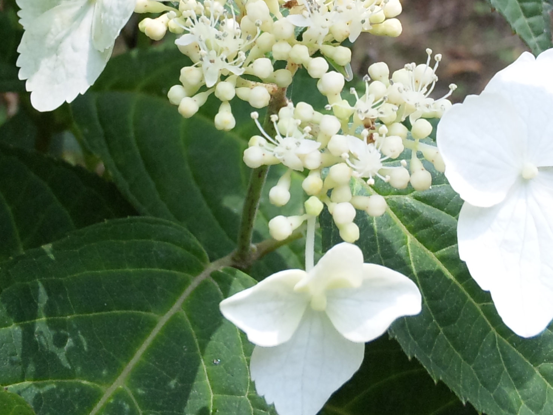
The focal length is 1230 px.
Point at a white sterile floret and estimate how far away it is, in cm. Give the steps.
Location: (530, 182)
Opposite edges: (525, 335), (537, 56)
Apparent span = sqrt((537 - 525)**2 + (335 - 56)**2) = 279 px
Actual span ~ 4.3 cm
Distance = focal length * actual span / apparent span = 1230 * 4.3 / 279 = 19.0 cm
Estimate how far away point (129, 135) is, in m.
0.25
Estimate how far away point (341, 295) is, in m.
0.18
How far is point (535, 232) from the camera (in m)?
0.19
